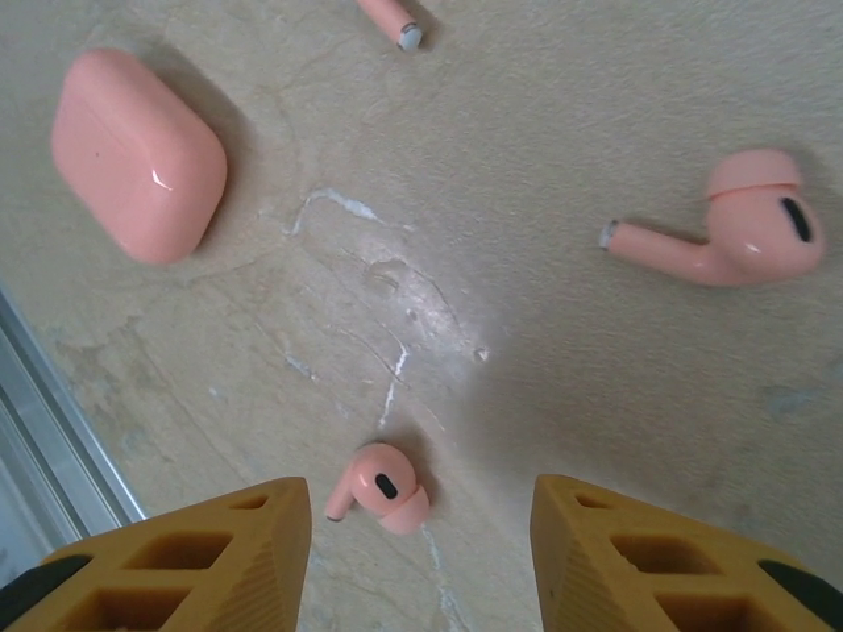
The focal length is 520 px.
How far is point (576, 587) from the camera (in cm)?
7.0
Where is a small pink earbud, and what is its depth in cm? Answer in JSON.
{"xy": [378, 479], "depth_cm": 12.0}
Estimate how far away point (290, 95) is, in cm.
13.2
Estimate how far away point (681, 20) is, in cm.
9.0
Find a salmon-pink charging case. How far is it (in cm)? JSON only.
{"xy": [136, 152], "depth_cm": 13.4}
